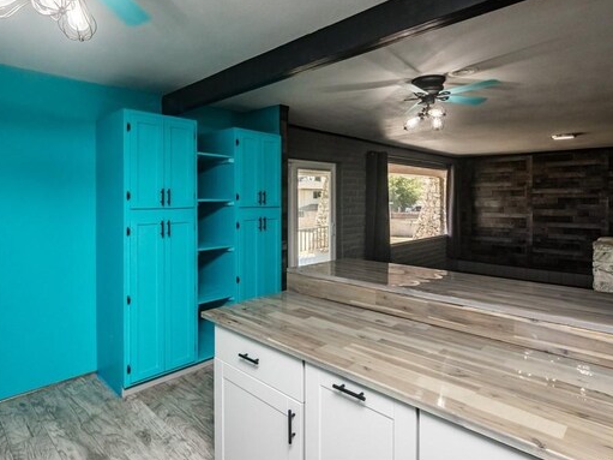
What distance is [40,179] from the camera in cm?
264

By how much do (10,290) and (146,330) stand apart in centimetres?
98

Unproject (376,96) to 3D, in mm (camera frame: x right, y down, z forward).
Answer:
(619, -1200, 3461)

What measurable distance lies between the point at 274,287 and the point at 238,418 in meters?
1.98

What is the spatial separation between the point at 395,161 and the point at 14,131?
551 centimetres

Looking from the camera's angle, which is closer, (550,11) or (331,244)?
(550,11)

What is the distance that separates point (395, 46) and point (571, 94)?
87.9 inches

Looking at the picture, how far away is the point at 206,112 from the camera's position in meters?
3.64

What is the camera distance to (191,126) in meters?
2.99

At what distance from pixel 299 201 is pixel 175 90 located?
80.1 inches

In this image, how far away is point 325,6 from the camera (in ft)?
5.95

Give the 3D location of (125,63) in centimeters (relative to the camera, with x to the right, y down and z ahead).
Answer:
(-122, -112, 246)

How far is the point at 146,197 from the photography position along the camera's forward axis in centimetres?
271

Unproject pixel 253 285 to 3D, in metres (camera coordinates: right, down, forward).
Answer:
(-0.50, 0.51, 3.53)

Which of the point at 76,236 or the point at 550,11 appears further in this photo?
the point at 76,236

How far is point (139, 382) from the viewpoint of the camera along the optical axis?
277cm

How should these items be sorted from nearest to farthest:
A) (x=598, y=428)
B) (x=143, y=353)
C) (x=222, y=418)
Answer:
(x=598, y=428), (x=222, y=418), (x=143, y=353)

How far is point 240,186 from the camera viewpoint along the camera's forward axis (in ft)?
10.9

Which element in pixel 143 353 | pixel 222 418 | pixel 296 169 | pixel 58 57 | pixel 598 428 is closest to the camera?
pixel 598 428

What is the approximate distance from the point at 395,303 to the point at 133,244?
1.84 meters

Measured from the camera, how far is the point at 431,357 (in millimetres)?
1446

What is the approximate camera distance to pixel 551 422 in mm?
1052
